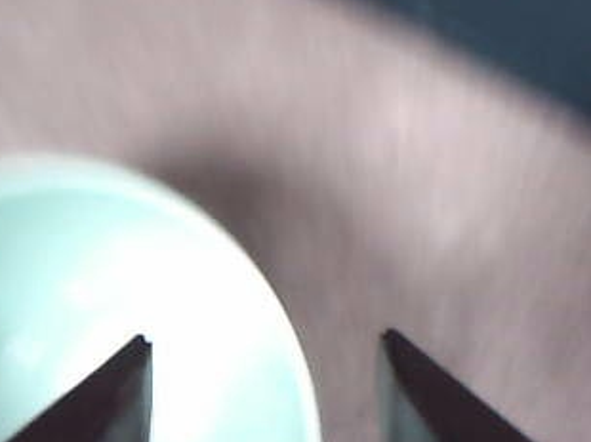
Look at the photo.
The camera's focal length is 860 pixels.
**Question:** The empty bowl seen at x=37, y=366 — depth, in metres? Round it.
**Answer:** 0.24 metres

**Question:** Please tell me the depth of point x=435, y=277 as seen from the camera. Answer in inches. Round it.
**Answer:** 9 inches

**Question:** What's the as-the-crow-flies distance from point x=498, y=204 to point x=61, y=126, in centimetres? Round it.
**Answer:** 13 centimetres

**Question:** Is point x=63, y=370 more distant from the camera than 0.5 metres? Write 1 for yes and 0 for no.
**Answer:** 0

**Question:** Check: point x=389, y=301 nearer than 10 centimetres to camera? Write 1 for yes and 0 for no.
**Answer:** 0

